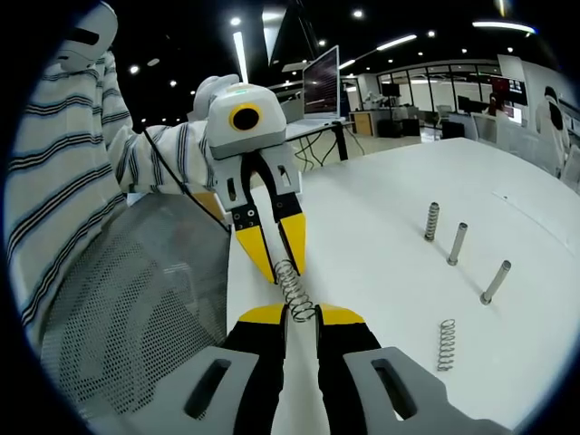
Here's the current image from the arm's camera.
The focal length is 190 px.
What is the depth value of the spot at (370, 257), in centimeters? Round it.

24 centimeters

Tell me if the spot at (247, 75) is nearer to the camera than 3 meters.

no

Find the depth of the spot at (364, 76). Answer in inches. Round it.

183 inches

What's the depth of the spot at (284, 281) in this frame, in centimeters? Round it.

14 centimeters

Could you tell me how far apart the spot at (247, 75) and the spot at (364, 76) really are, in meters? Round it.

3.68 meters

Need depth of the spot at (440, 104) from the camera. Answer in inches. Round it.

135 inches

